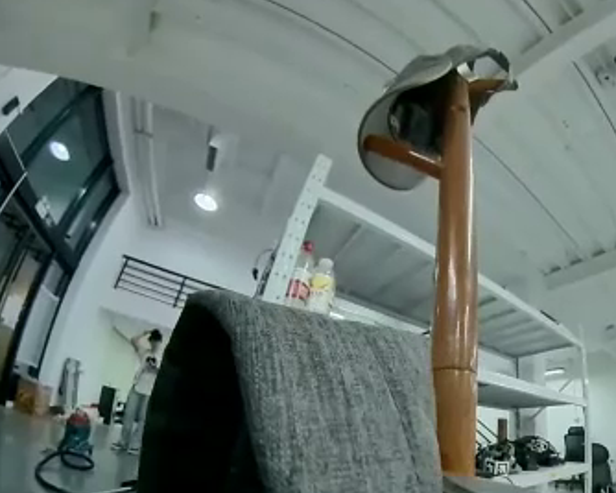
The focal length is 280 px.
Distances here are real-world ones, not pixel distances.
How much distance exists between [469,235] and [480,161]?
1880 mm

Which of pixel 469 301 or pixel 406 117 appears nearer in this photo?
pixel 469 301

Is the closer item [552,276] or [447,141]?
[447,141]

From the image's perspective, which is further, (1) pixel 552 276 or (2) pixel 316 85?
(1) pixel 552 276

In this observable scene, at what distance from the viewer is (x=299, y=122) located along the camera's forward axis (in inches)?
73.29

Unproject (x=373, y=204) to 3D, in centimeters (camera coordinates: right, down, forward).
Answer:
(48.7, -34.1, 218.7)

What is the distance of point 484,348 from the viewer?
1620 millimetres

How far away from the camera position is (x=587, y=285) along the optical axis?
1.955 m

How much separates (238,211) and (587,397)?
600.4 cm

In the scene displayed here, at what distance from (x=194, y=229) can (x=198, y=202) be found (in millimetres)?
1020

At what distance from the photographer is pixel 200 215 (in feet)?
20.740

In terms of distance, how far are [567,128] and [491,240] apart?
3.923 ft

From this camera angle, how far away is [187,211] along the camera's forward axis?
248.33 inches

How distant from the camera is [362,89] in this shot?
1.617 m

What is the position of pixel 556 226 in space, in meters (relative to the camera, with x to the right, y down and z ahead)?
(1.966, -0.312, 1.738)

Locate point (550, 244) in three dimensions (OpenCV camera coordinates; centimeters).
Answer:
(208.9, -15.8, 189.1)

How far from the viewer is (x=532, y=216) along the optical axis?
179.4cm

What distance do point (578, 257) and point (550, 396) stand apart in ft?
5.943

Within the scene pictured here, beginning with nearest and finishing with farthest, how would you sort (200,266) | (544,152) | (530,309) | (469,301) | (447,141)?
(469,301) < (447,141) < (530,309) < (544,152) < (200,266)

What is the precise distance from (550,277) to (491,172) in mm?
1509

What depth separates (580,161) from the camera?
1291mm

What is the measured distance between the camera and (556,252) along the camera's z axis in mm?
1920

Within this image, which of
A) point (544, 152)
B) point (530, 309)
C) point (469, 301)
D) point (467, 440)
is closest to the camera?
point (467, 440)
